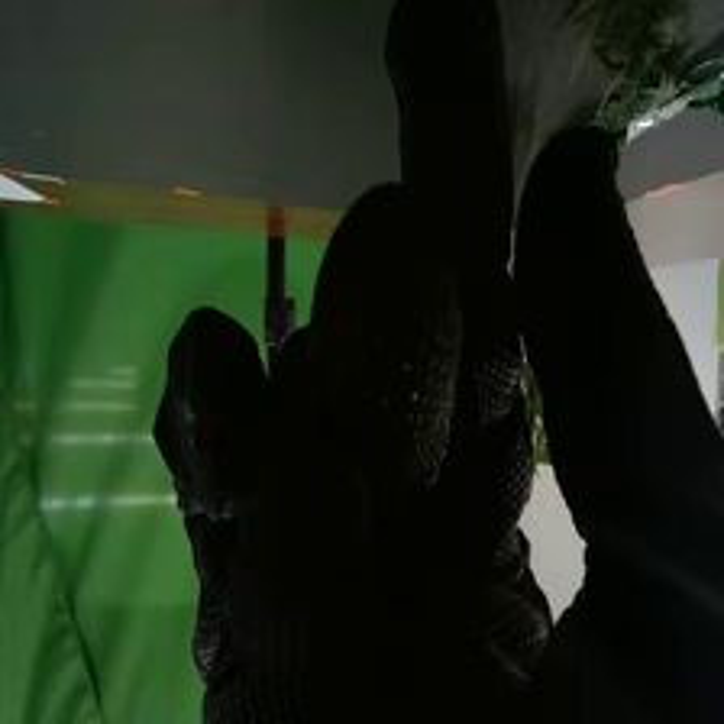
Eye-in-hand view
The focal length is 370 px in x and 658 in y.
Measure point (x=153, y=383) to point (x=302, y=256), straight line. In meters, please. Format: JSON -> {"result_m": 0.56}
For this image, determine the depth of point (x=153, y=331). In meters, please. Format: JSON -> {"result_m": 1.23}
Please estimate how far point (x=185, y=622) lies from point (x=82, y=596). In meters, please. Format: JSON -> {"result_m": 0.33}
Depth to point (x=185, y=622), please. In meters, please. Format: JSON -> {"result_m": 1.30}
